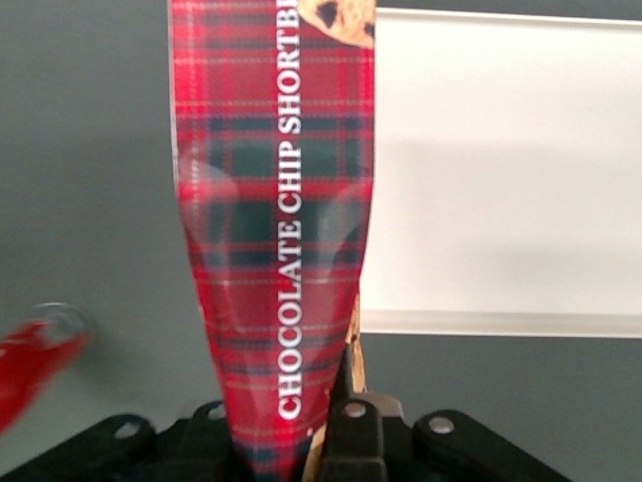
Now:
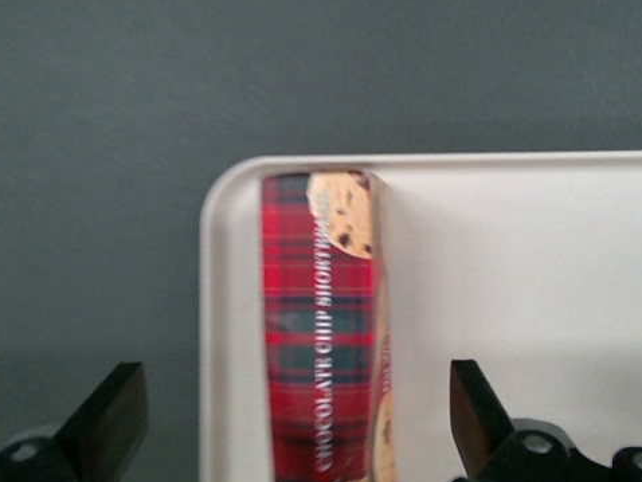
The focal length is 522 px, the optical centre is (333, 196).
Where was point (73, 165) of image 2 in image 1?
hidden
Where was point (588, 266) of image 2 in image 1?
[506, 94]
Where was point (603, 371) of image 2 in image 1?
[507, 153]
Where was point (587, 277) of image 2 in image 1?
[505, 100]
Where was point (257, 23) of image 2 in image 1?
out of view
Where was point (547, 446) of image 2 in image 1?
on the gripper
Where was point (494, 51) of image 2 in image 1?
out of view
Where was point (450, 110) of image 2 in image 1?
out of view
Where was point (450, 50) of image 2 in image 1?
out of view
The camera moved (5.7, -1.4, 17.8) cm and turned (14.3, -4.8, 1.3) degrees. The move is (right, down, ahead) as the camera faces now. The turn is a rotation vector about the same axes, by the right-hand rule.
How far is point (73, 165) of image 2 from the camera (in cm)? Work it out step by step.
Match in image 1: hidden, so can't triangulate
Depth ≈ 26.4 cm
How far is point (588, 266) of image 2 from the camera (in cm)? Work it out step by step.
Match in image 1: (506, 94)
Lens distortion: small
Without the rotation = (506, 94) rotated by (-14.3, 4.8, -1.3) degrees = (552, 220)
Disparity in y = 220 - 266 = -46 px
Pixels from centre = 220 - 196 = 24 px
Depth = (focal length · move down - pixels from centre · move ahead) / disparity = (522 · (-1.4) - 24 · 17.8) / (-46) = (-730.8 - 427.2) / (-46) = -1158 / (-46) = 25.2 cm
